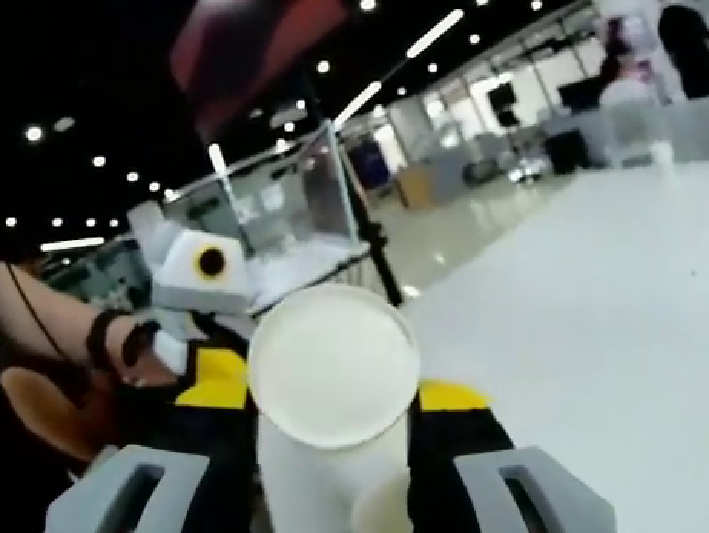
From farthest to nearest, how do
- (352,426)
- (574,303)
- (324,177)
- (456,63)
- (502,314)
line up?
(456,63) → (324,177) → (502,314) → (574,303) → (352,426)

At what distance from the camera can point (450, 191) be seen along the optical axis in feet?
16.630

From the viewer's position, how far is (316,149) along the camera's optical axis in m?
0.657

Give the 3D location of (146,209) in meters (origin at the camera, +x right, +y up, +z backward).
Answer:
(-3.802, 0.975, -5.038)

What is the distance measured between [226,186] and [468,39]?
16.543 feet

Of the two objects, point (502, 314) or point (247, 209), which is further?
point (247, 209)

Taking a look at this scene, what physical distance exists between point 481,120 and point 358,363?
5929mm

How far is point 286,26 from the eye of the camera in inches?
18.59

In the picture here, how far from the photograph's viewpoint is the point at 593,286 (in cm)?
40.8

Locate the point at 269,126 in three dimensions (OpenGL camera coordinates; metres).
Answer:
(-1.511, 2.496, -5.322)

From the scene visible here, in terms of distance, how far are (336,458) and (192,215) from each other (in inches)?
228.66

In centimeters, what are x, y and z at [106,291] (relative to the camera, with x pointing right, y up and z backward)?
(-439.0, -55.7, -459.3)

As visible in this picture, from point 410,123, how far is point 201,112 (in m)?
5.198

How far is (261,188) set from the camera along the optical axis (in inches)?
211.99

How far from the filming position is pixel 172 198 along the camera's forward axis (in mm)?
5252

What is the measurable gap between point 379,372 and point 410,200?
534.5 cm

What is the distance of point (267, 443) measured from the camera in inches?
15.96

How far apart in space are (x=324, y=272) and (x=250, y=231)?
523.9 cm

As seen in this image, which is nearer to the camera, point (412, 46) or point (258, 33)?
point (258, 33)

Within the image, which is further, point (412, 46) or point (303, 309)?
point (412, 46)

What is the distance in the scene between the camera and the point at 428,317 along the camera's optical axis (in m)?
0.583

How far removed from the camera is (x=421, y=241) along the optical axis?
13.041 ft

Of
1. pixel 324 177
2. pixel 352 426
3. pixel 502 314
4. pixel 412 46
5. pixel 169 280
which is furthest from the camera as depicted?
pixel 412 46
